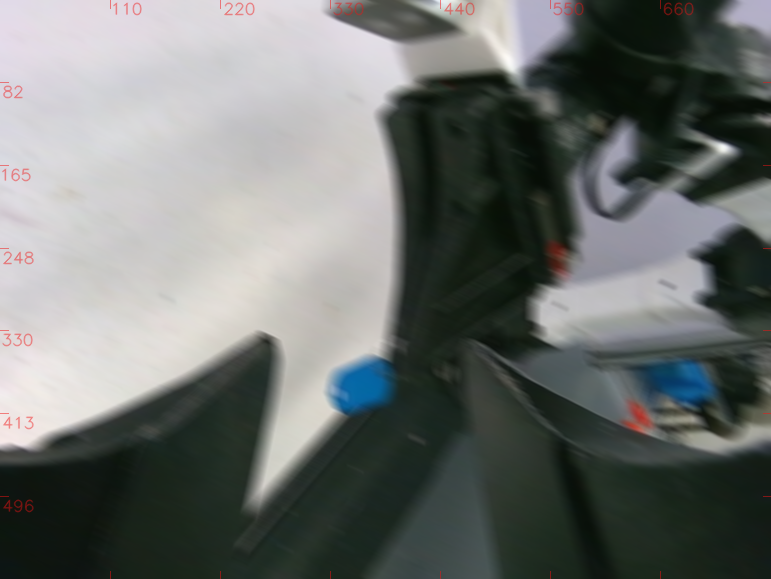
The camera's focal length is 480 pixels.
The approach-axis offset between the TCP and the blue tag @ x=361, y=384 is 0.029 metres.
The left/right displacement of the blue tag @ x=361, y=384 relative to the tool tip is 0.005 metres to the left.
